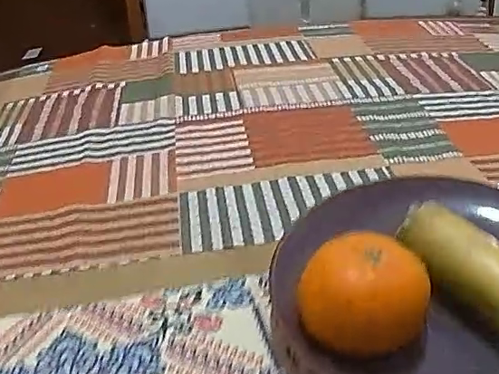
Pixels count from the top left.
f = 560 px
Prompt: Quick one: is the large orange at (364, 292) under 0.1 m wide? True or false?
Response: true

Prompt: i need the depth for the large orange at (364, 292)
Give it in meters. A rough figure will do.
Response: 0.25

